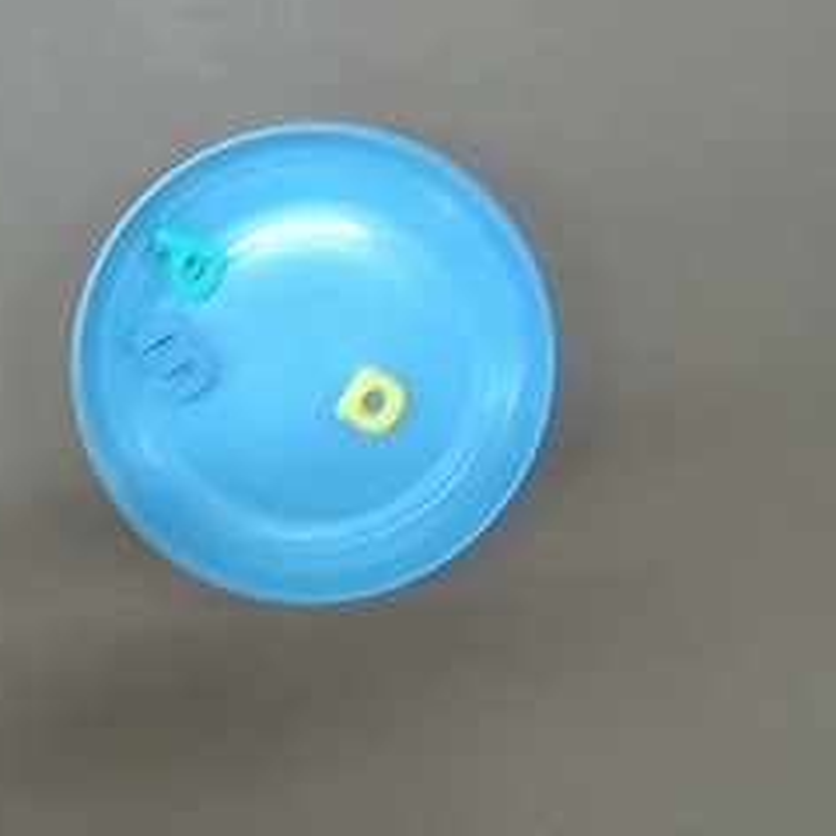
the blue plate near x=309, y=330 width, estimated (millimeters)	198
